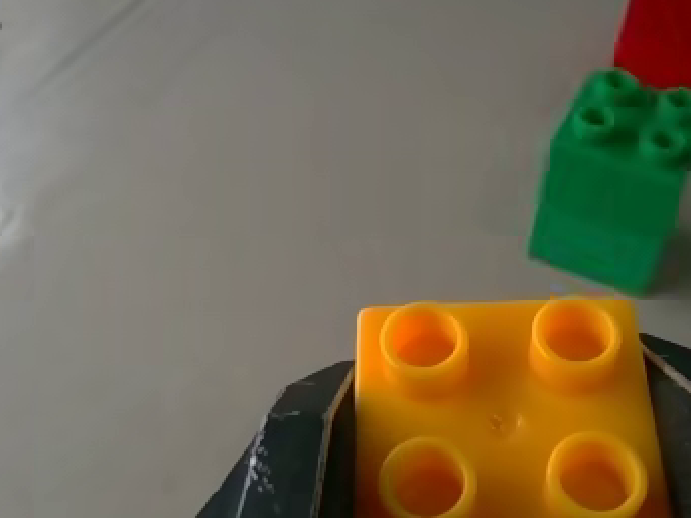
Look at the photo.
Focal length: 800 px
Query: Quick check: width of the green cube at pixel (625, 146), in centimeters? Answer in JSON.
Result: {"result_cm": 3.0}
